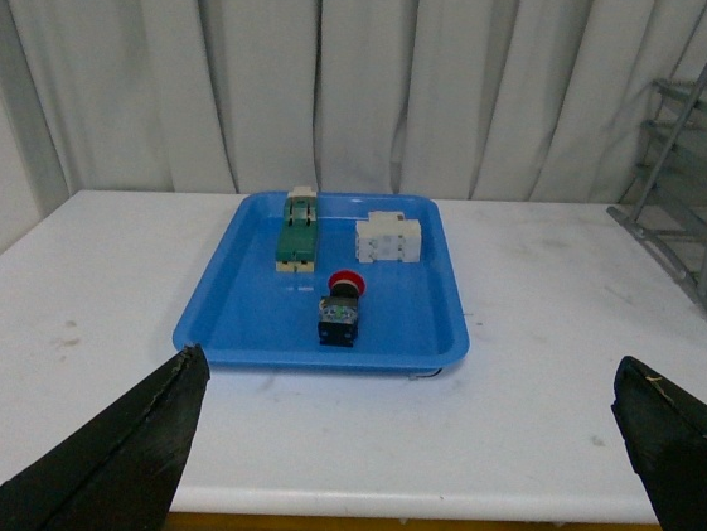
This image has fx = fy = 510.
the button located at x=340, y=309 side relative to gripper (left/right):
left
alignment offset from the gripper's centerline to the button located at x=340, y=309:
left by 0.024 m; down by 0.220 m
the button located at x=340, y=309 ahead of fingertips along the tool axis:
0.304 m
